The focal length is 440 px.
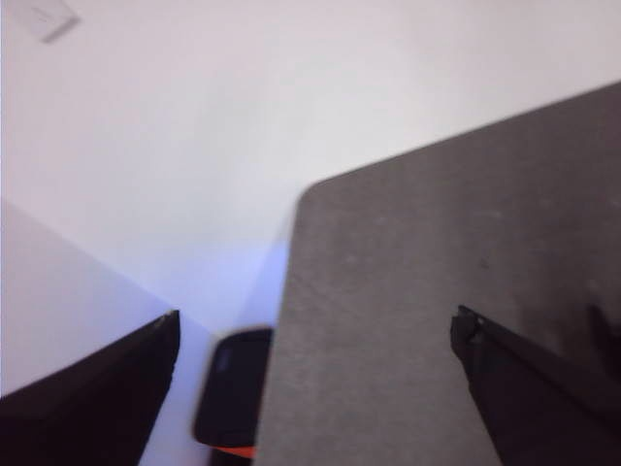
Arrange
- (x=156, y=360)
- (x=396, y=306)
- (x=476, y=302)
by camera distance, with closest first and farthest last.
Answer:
(x=156, y=360) < (x=476, y=302) < (x=396, y=306)

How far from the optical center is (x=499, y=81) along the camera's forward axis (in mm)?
664

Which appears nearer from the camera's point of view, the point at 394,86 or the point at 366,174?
the point at 394,86

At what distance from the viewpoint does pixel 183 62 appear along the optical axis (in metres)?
0.712

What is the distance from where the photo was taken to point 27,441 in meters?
0.069

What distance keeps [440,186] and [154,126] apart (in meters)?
0.515

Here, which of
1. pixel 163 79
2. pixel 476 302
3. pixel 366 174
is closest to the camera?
pixel 476 302

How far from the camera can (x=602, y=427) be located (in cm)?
7.1

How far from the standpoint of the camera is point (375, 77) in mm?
682

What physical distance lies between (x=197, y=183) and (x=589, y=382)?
33.61 inches

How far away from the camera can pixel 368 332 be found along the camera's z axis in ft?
1.904

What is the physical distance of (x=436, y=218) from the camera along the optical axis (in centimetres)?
65.5

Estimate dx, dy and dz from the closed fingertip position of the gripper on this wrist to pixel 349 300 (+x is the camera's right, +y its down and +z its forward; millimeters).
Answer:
(46, 69, 501)

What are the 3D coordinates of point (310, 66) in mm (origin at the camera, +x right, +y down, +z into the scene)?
(-11, -259, 684)

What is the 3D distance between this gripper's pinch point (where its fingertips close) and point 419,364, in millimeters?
422

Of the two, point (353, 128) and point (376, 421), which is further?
point (353, 128)

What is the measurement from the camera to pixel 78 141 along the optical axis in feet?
2.769

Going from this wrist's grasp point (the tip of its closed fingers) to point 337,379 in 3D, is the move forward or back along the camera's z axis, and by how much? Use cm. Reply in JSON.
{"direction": "forward", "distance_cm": 42.7}

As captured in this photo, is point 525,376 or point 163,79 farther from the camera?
point 163,79

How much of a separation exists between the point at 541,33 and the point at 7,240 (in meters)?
1.056

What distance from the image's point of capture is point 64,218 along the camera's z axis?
0.961 m

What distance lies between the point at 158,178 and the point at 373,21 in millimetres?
507

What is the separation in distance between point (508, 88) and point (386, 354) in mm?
441

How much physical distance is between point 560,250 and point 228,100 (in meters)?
0.549

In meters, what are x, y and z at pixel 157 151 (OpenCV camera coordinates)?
(-0.305, -0.156, 0.840)

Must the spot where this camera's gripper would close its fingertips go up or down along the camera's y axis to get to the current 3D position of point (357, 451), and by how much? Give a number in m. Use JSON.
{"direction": "down", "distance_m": 0.214}

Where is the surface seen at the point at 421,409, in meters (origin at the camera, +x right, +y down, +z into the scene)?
(0.113, 0.192, 0.484)
